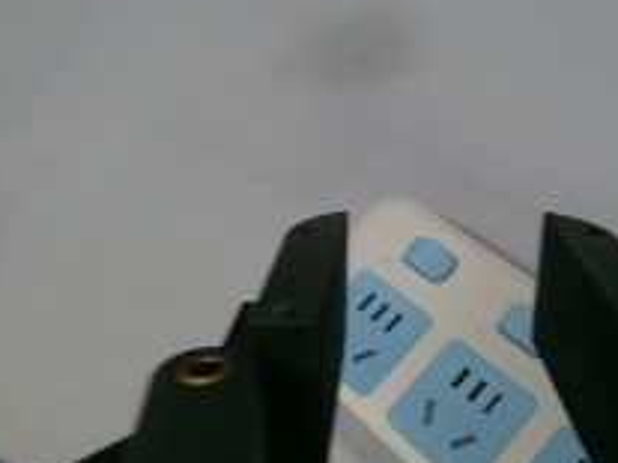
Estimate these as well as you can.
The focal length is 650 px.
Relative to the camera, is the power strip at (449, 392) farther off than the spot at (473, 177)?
no

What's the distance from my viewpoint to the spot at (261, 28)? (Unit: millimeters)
360 millimeters

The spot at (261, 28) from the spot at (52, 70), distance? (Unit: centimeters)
13.4 centimeters

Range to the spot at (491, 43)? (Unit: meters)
0.299 meters

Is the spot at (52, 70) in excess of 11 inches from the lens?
yes

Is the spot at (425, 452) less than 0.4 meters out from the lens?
yes

